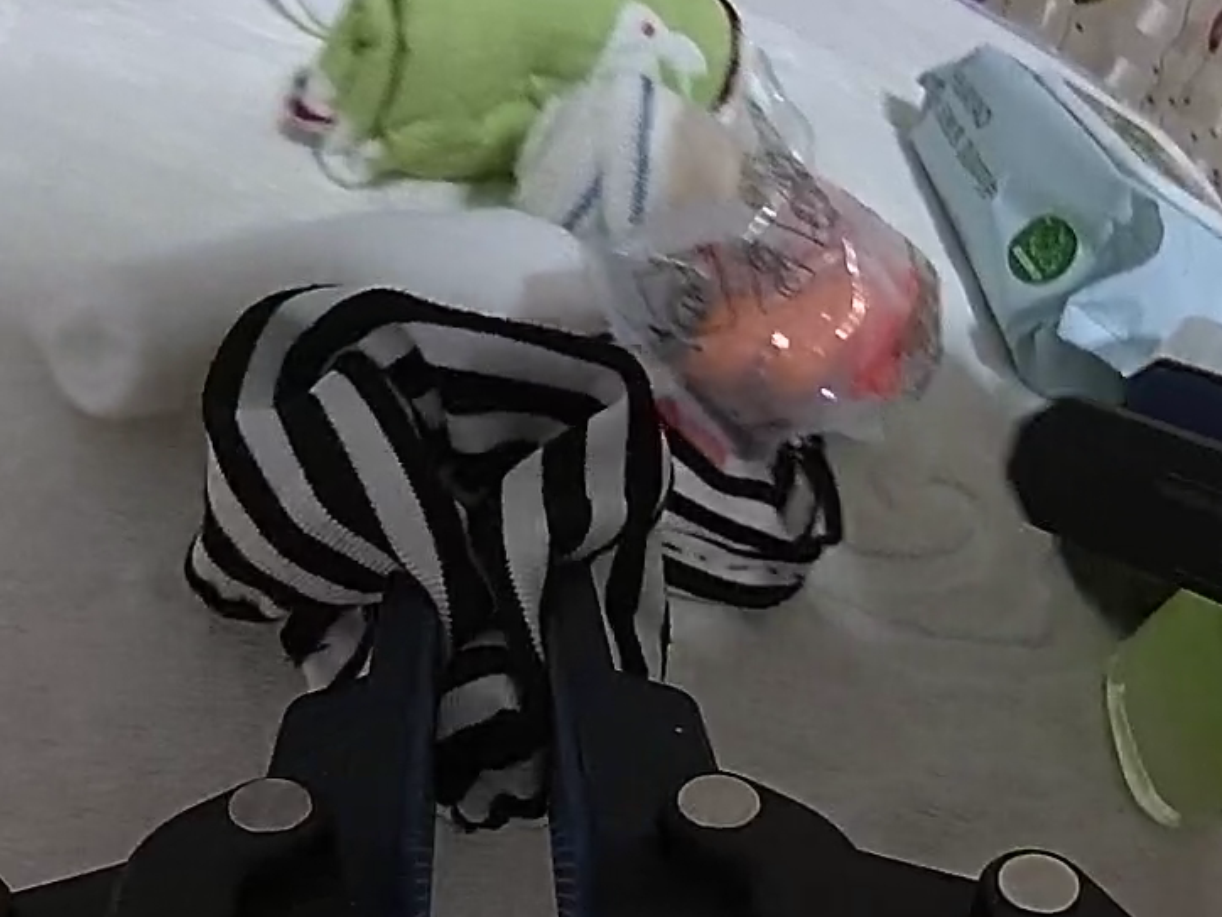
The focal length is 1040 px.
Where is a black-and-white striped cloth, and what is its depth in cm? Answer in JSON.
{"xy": [416, 465], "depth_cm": 12.0}
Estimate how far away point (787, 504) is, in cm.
18.1
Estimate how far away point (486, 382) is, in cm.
13.3
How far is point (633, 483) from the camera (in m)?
0.13
